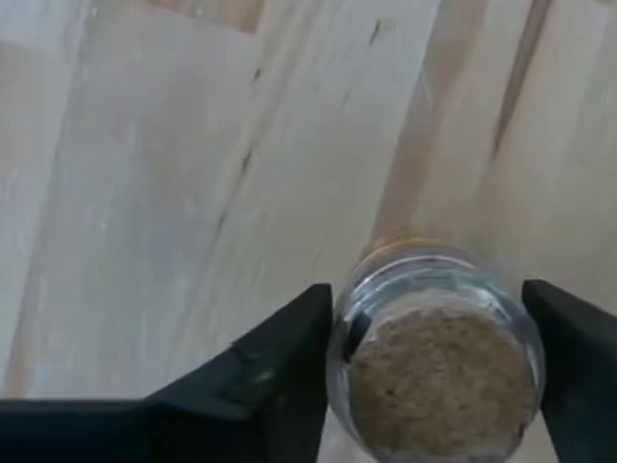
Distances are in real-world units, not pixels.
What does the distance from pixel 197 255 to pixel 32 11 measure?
0.247ft

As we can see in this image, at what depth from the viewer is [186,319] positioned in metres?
0.145

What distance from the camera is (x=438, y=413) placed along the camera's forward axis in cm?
7.8

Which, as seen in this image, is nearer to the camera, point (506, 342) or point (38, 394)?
point (506, 342)

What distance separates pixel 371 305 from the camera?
86mm

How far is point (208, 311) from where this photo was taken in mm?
144

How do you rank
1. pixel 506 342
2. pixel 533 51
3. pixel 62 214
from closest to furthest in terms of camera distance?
pixel 506 342
pixel 533 51
pixel 62 214

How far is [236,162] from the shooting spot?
0.138m

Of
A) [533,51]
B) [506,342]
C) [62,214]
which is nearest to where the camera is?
[506,342]

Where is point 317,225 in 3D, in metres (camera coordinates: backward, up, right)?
(-0.137, 0.002, 0.003)

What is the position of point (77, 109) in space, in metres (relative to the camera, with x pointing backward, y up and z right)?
(-0.141, 0.032, -0.060)

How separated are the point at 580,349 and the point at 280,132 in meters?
0.090

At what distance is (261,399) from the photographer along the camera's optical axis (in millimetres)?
63

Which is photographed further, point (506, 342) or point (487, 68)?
point (487, 68)

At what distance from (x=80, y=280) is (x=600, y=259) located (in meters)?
0.141

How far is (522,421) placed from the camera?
0.077 meters

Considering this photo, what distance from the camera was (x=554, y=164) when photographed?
127 mm

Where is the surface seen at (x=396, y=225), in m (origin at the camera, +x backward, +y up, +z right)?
(-0.134, 0.002, 0.024)

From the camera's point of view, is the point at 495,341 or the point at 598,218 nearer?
the point at 495,341

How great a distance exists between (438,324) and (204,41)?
0.319 ft

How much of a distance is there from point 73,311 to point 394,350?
0.104 meters

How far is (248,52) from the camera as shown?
0.133 meters

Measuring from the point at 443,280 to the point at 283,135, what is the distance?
0.067m
